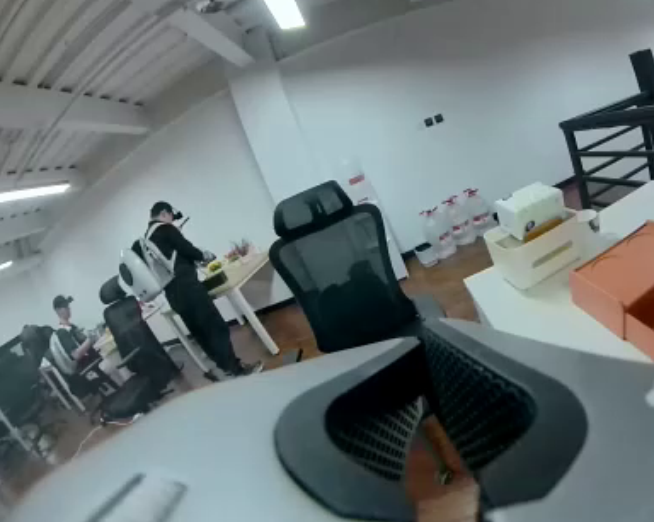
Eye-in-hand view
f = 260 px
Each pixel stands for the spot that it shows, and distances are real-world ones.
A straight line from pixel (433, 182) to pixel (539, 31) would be 2.4m long.
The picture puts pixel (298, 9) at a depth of 1.6m.
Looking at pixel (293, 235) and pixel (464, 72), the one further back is pixel (464, 72).
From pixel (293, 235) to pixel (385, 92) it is 2.2m.
